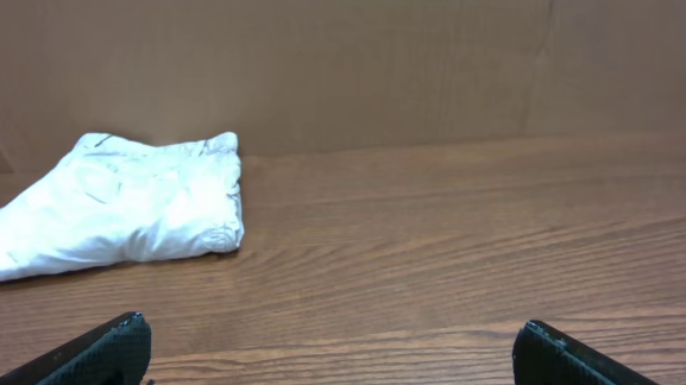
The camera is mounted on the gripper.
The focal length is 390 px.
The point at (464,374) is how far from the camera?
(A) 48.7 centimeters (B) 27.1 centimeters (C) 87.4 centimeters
B
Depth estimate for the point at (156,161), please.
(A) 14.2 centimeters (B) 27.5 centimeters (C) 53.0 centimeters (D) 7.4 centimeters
C
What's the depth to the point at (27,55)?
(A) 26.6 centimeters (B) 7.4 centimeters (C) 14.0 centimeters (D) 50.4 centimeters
D
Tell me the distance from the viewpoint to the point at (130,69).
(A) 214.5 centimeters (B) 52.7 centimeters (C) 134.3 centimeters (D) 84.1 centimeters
B
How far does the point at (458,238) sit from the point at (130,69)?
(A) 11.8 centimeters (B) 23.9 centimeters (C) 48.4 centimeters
C
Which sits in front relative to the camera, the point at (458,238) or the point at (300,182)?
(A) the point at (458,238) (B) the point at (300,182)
A
